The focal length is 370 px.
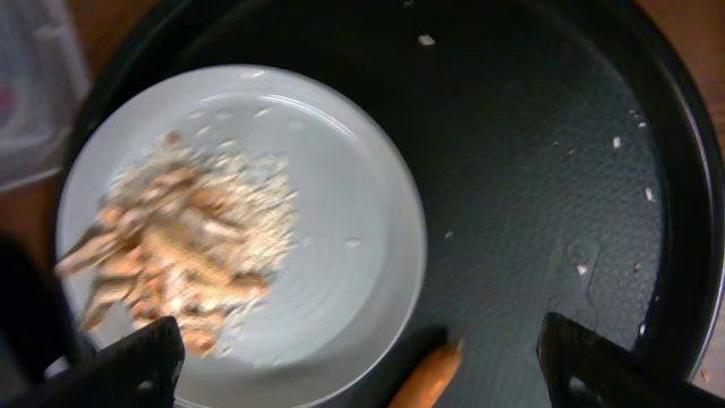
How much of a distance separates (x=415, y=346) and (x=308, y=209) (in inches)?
4.16

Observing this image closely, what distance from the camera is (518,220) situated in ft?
0.71

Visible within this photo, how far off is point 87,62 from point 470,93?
20.7 centimetres

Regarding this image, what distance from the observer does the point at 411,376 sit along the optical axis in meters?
0.22

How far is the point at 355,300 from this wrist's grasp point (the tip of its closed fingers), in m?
0.12

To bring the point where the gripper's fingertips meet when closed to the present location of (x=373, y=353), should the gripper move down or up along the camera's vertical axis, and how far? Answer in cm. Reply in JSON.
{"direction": "down", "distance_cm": 5.6}

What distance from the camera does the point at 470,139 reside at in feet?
0.68

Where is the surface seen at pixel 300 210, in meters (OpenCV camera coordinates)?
(-0.035, 0.003, 0.205)

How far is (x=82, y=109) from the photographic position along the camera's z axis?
18.2cm

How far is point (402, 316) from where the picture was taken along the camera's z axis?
0.704ft

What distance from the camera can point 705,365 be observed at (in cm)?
23.8

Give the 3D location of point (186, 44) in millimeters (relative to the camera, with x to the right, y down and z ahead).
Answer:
(-92, -83, 190)

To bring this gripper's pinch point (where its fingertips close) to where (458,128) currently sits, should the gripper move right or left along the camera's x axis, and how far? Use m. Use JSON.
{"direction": "right", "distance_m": 0.054}

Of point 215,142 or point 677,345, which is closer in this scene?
point 215,142

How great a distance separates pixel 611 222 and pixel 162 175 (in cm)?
25.9

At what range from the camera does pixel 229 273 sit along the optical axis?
20.3cm

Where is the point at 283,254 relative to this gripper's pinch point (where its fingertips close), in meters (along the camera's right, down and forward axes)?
(-0.044, -0.006, 0.113)

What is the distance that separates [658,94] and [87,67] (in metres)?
0.31

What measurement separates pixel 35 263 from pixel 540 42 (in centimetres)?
31.1

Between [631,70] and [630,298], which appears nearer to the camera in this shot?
[631,70]

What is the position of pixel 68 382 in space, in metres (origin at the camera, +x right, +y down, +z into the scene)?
(-0.050, 0.030, 0.062)

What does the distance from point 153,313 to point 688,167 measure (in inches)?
12.10

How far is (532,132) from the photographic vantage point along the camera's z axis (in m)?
0.21

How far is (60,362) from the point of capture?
0.701 ft

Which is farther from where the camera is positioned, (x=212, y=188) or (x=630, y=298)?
(x=630, y=298)
